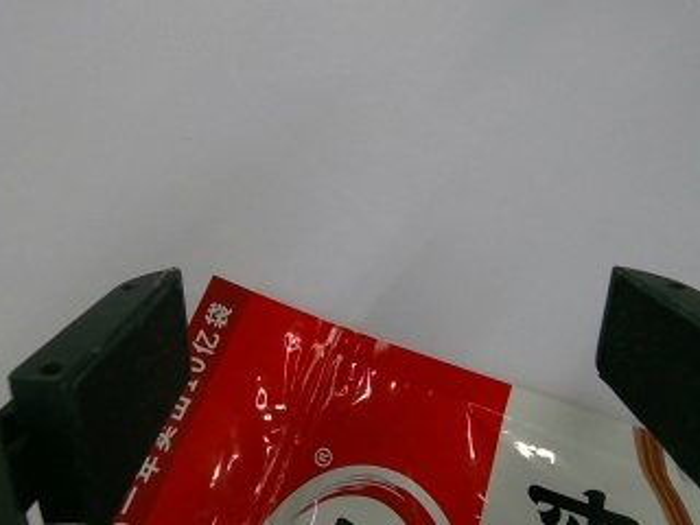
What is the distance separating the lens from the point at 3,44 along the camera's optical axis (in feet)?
0.805

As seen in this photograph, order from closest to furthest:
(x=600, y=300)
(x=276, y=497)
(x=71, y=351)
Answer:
(x=71, y=351) < (x=276, y=497) < (x=600, y=300)

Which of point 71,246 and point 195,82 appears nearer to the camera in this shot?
point 71,246

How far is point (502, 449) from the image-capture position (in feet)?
0.460

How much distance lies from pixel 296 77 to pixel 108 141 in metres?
0.090

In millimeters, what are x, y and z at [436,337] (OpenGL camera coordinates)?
(29, -26, -161)

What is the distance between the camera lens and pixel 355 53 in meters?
0.222

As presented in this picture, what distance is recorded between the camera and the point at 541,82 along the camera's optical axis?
20.5 cm

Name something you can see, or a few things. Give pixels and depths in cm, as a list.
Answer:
- red pouch [337, 438]: 14.4 cm

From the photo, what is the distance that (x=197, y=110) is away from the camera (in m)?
0.215

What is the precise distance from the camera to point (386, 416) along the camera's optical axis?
0.482ft

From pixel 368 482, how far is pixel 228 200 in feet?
0.388

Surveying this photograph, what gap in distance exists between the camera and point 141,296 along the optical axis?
8.1 centimetres

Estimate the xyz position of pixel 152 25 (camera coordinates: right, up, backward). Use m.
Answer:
(-0.103, 0.123, -0.243)

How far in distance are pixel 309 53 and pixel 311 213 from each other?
0.290 ft

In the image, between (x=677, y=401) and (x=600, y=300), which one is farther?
(x=600, y=300)

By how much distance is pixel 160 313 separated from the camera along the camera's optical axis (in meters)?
0.082

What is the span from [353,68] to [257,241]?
0.314ft
